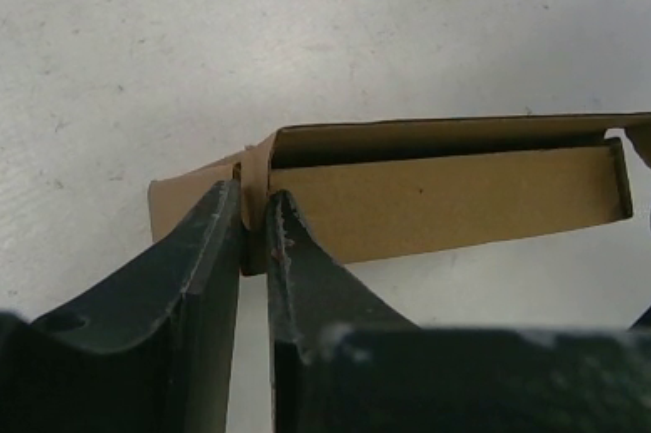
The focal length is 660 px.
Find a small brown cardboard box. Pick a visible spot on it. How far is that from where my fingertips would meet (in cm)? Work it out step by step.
Where the fingertips would meet: pixel (252, 202), depth: about 14.9 cm
Small brown cardboard box: pixel (384, 189), depth: about 16.3 cm
Forward = object depth - fingertip depth = 16.3 - 14.9 = 1.4 cm
Right of the fingertips: about 3.2 cm
Down from the fingertips: about -0.1 cm
Straight-line distance = sqrt(forward^2 + right^2 + down^2) = sqrt(1.4^2 + 3.2^2 + (-0.1)^2) = 3.5 cm
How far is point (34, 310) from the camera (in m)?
0.201
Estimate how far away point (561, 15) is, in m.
0.327
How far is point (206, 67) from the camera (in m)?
0.244
